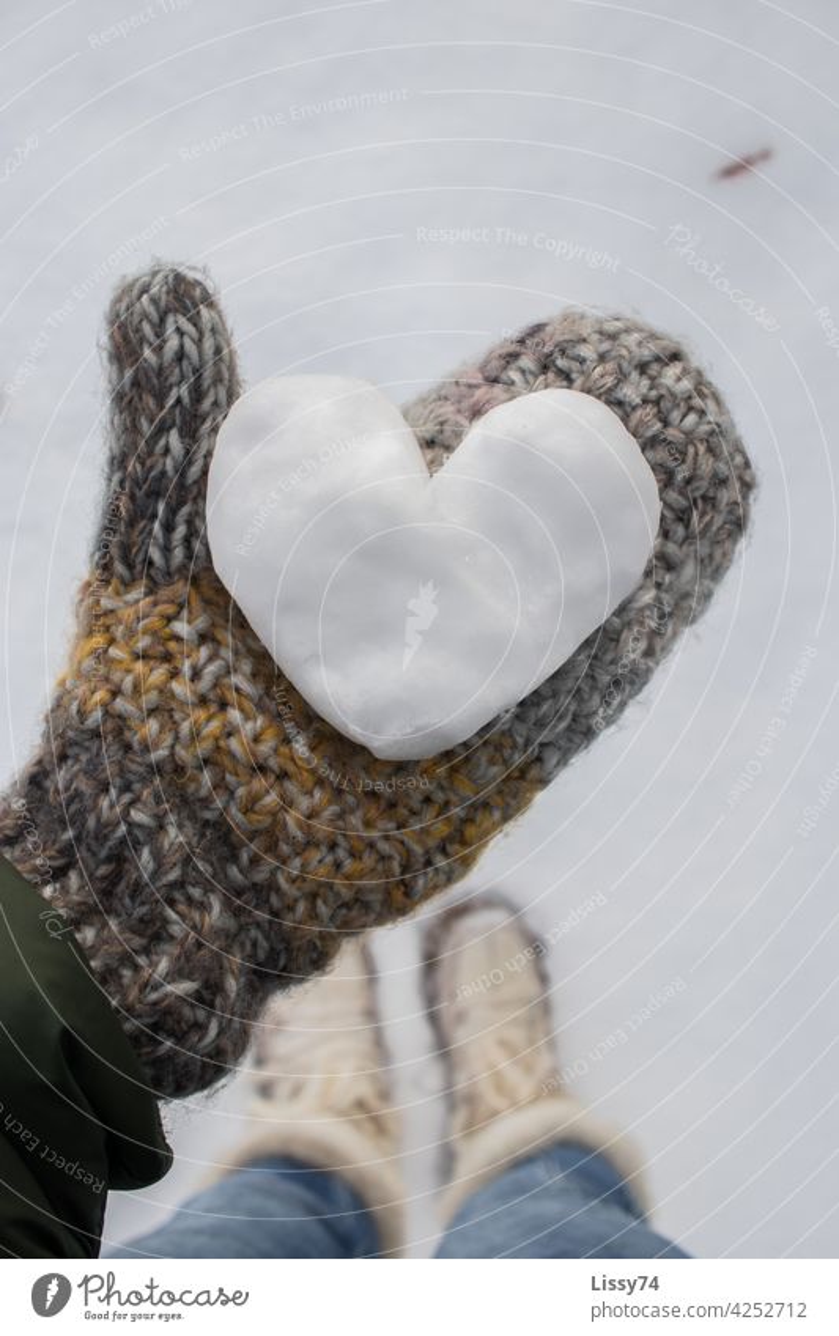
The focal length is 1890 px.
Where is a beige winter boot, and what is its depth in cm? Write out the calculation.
Pixel: (501, 1050)
Opposite edges: (463, 905), (529, 1154)
Span in pixels = √((529 − 463)² + (1154 − 905)²) = 258 px
Actual span ≈ 22.0 cm
Depth = focal length × actual span / span in pixels = 1890 × 22.0 / 258 = 161.2 cm
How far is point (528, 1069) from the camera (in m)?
1.60
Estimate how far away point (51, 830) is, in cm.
123.7
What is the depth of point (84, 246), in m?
1.56
